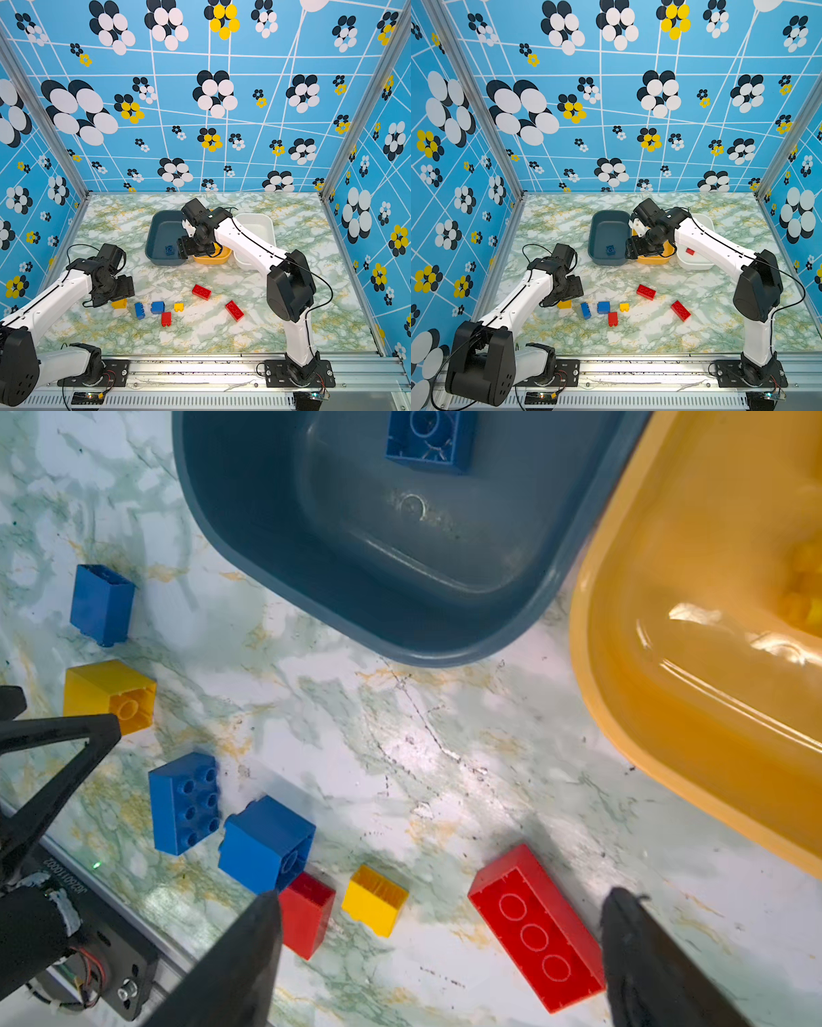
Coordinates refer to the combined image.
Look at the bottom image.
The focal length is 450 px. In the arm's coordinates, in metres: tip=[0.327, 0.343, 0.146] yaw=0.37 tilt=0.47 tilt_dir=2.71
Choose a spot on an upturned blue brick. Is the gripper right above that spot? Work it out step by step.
Upturned blue brick: at (431, 422)
Spot straight below the gripper: (522, 731)
Gap right in the image: about -0.041 m
Gap up in the image: about 0.130 m
Image right, in the arm's axes = (cos(yaw), sin(yaw)) = (cos(0.37), sin(0.37)) = (0.932, 0.362)
Image up, in the arm's axes = (-sin(yaw), cos(yaw)) = (-0.362, 0.932)
Move = gap right * image right + gap up * image up = -0.041 * (0.932, 0.362) + 0.130 * (-0.362, 0.932) = (-0.085, 0.106) m
Target = tip + move = (0.327, 0.343) + (-0.085, 0.106) = (0.242, 0.449) m
Length of the move = sqrt((-0.085)^2 + 0.106^2) = 0.136 m
Lined up (within 0.02 m)? 0.136 >= 0.02, so no
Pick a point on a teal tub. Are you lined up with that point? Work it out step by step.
Teal tub: at (315, 556)
Spot straight below the gripper: (522, 731)
Gap right in the image: about -0.094 m
Gap up in the image: about 0.077 m
Image right, in the arm's axes = (cos(yaw), sin(yaw)) = (cos(0.37), sin(0.37)) = (0.932, 0.362)
Image up, in the arm's axes = (-sin(yaw), cos(yaw)) = (-0.362, 0.932)
Move = gap right * image right + gap up * image up = -0.094 * (0.932, 0.362) + 0.077 * (-0.362, 0.932) = (-0.115, 0.038) m
Target = tip + move = (0.327, 0.343) + (-0.115, 0.038) = (0.212, 0.381) m
Length of the move = sqrt((-0.115)^2 + 0.038^2) = 0.121 m
Lined up (within 0.02 m)? 0.121 >= 0.02, so no
